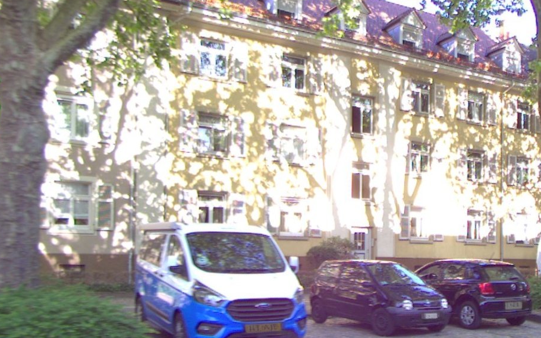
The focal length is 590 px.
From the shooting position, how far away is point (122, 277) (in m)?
17.9

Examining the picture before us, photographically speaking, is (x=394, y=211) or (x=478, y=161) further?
(x=478, y=161)

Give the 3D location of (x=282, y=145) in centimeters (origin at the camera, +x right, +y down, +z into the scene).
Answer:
(57, -94, 2506)

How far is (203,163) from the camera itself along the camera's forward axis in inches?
914

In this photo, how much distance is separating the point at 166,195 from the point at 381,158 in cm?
982

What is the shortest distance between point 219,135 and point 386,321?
14352mm

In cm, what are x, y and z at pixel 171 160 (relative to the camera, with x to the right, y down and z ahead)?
(-363, -25, 2273)

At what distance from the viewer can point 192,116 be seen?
2316 centimetres

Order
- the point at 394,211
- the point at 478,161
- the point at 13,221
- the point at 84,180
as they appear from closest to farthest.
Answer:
the point at 13,221
the point at 84,180
the point at 394,211
the point at 478,161

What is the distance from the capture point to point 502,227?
96.2 ft

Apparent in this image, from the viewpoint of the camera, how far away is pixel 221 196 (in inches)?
929

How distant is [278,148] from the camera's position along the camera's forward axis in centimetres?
2487

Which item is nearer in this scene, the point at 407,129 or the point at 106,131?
the point at 106,131

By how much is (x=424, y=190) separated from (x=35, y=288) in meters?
21.2

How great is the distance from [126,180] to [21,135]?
1251 centimetres

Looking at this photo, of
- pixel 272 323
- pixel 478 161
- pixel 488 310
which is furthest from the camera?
pixel 478 161

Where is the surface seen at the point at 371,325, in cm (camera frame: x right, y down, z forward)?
(199, 294, 1118)

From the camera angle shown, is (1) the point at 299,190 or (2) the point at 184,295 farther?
(1) the point at 299,190

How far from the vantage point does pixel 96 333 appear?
8051 mm

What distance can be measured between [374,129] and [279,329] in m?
19.1

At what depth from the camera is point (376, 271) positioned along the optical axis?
1282 cm

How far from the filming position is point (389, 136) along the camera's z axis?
26.7m

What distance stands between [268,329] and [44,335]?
2939mm
